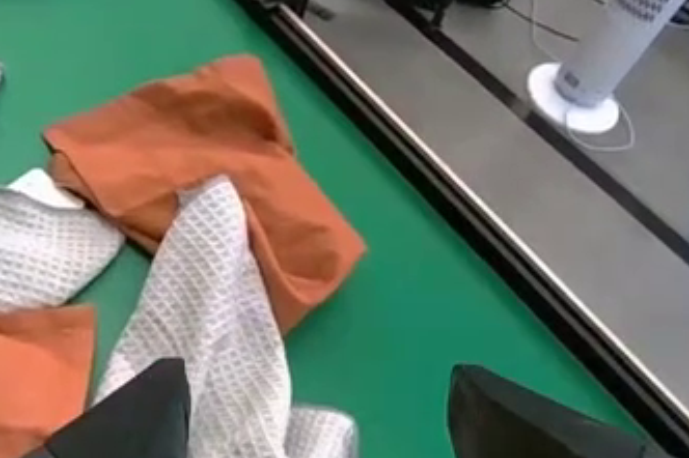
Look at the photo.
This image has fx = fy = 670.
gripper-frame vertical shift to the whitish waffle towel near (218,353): 13.8 cm down
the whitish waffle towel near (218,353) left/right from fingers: 3.8 cm to the left
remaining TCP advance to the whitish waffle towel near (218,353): 27.1 cm
